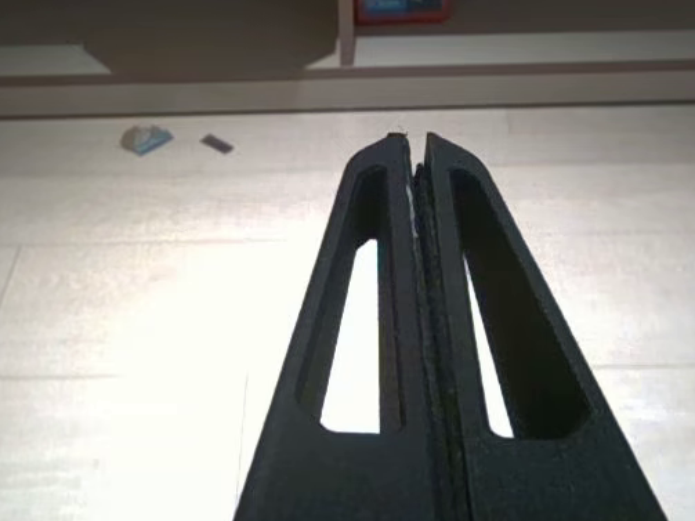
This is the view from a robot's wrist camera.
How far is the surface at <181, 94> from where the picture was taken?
Roughly 1.20 metres.
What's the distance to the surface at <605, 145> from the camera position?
Roughly 1.18 metres.
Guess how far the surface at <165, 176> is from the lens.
Roughly 1.14 metres.
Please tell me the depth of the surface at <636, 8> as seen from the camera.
Roughly 1.27 metres.
